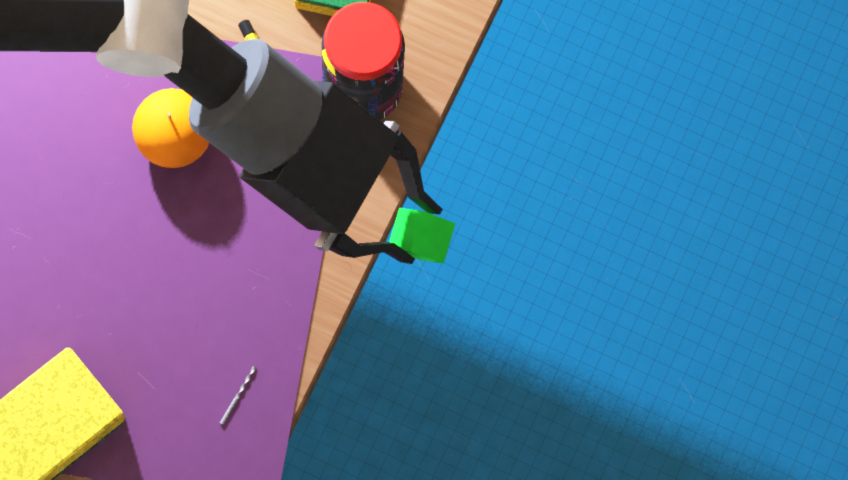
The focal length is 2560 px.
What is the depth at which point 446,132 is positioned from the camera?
2.896m

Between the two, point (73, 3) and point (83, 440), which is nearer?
point (73, 3)

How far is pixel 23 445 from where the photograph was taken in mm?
1974

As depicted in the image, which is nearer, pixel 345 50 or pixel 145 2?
pixel 145 2

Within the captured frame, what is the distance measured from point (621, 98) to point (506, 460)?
43.7 cm

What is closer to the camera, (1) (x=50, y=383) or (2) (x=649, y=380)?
(1) (x=50, y=383)

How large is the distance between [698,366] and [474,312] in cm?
25.5

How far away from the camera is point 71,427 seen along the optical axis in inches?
77.90

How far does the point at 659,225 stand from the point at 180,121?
978 mm

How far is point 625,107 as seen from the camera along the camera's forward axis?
9.542 ft

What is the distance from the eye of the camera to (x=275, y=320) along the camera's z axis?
6.678 ft

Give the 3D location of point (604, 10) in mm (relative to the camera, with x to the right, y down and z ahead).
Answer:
(207, -263, 2936)

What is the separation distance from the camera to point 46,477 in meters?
1.975

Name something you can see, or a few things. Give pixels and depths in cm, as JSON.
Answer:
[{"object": "jar", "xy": [365, 56], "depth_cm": 195.8}]

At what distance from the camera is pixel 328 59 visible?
197.5cm

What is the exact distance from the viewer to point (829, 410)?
9.284 feet

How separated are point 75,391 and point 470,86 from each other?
3.351ft

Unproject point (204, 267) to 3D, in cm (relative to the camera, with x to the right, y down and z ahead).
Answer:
(-17.5, 2.2, 204.4)
